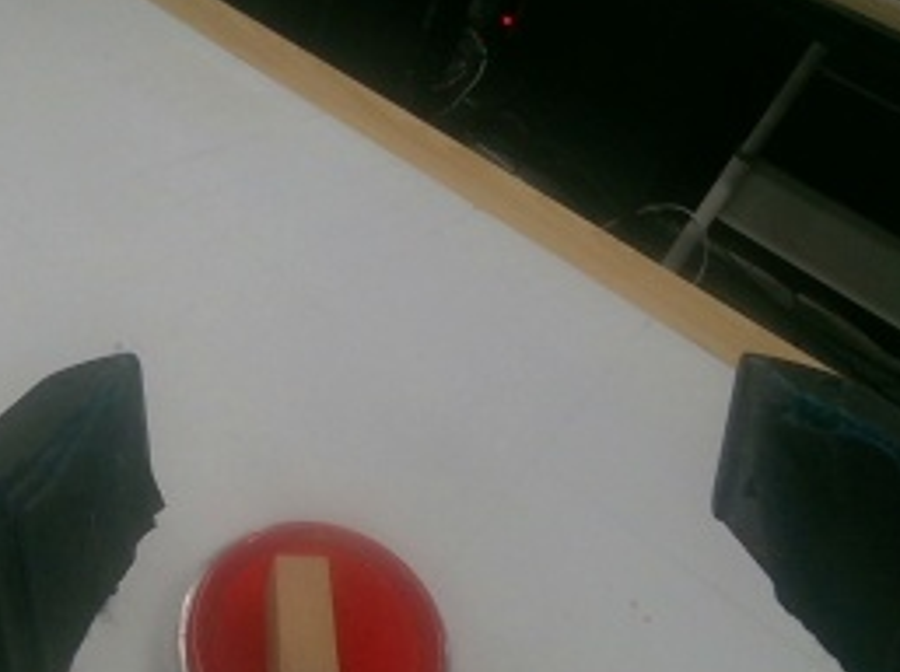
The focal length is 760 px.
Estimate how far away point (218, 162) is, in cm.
41.2
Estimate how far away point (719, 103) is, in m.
1.504
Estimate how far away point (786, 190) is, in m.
1.507
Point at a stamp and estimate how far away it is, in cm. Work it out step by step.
Pixel: (302, 631)
Edge pixels: (271, 633), (334, 633)
Apparent size = 334 - 271 = 63 px
Real size ≈ 1.6 cm
Depth = focal length * real size / apparent size = 760 * 1.6 / 63 = 19.3 cm
